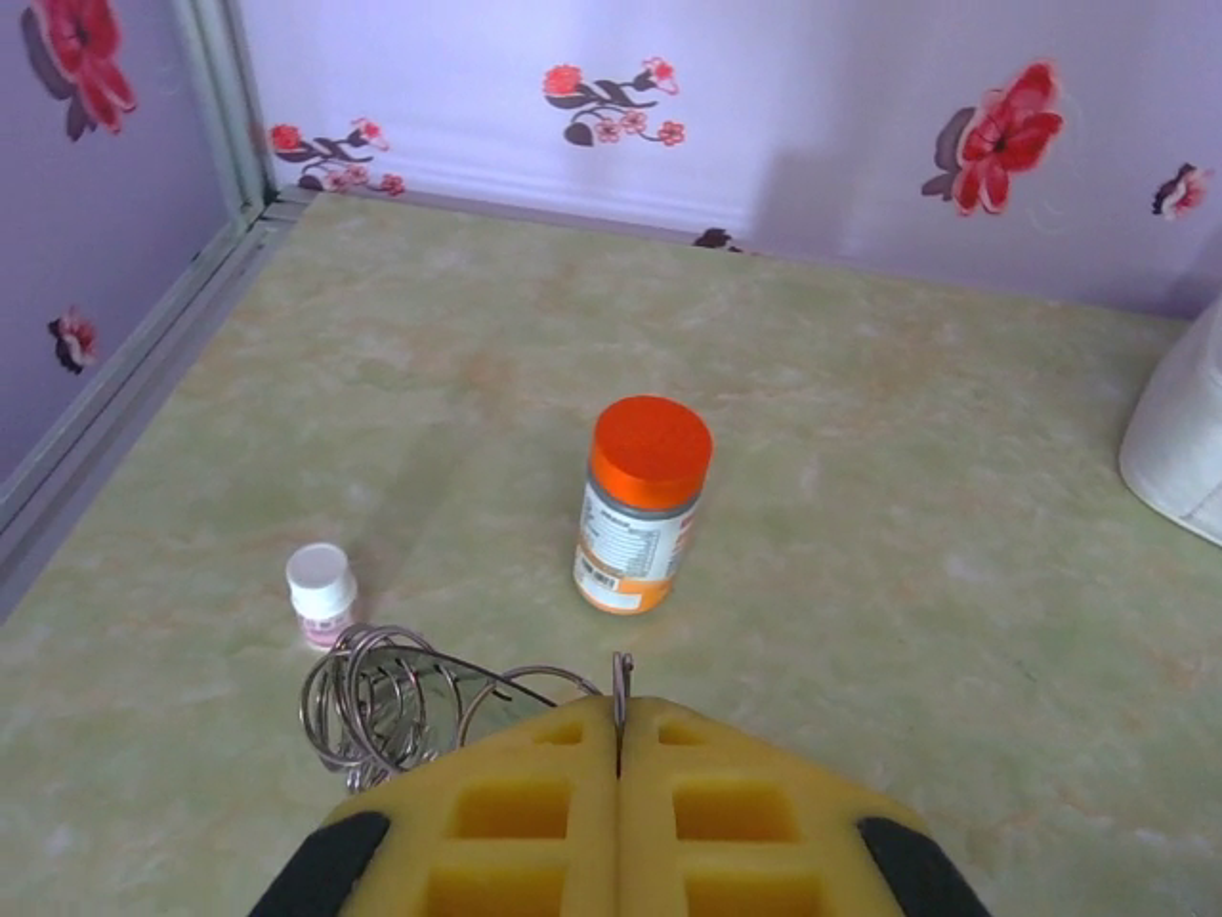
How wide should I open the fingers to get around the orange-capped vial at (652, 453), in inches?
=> 1.9 in
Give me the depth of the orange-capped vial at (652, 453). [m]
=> 0.313 m
